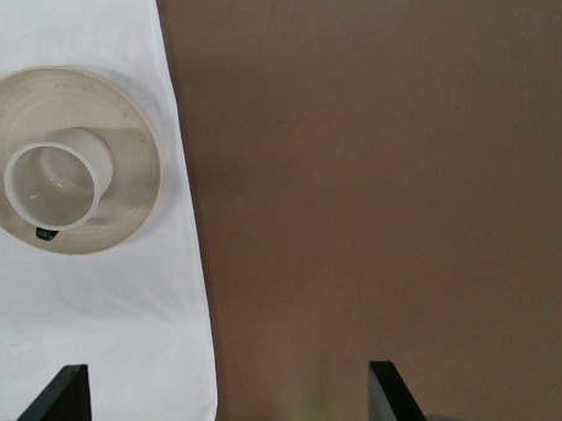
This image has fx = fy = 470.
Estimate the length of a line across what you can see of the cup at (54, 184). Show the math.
Actual span ≈ 11.7 cm
Edge pixels: (12, 205), (112, 157)
Span in pixels = √((112 - 12)² + (205 - 157)²) = 111 px
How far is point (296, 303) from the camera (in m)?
0.645
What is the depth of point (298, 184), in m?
0.585
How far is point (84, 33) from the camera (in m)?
0.517
